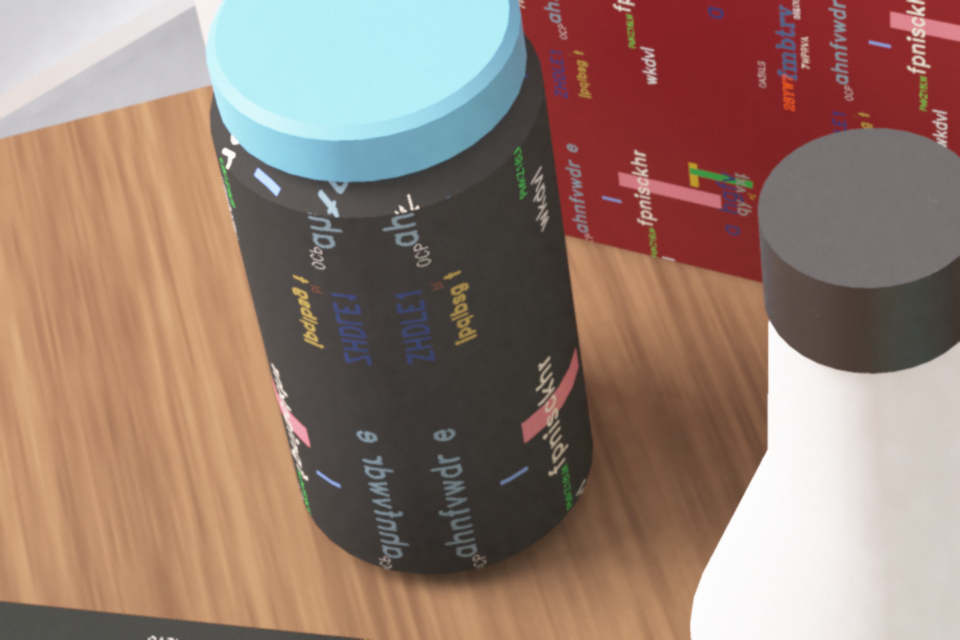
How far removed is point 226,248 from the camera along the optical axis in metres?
0.74

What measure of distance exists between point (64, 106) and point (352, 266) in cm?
147.2

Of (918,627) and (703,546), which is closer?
(918,627)

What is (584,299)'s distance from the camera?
717 millimetres

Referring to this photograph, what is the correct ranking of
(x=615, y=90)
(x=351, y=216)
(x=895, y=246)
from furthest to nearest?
1. (x=615, y=90)
2. (x=351, y=216)
3. (x=895, y=246)

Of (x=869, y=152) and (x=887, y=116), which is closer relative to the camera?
(x=869, y=152)

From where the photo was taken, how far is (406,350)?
60.6 centimetres

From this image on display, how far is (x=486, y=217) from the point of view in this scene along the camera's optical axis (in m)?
0.59

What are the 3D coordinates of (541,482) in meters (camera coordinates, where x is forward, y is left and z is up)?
(0.651, -0.013, -0.035)

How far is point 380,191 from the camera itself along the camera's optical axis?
1.895ft

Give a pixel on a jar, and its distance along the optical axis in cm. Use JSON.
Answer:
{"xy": [406, 269], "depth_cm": 58.9}

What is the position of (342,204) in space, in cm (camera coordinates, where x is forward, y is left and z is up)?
(57.8, 2.6, 2.2)

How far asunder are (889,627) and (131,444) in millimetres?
297

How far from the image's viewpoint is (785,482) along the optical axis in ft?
1.44

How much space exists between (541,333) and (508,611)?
0.07 metres

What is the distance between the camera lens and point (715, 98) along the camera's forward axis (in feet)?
2.21

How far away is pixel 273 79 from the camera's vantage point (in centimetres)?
57.7

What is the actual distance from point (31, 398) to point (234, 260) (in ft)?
0.20
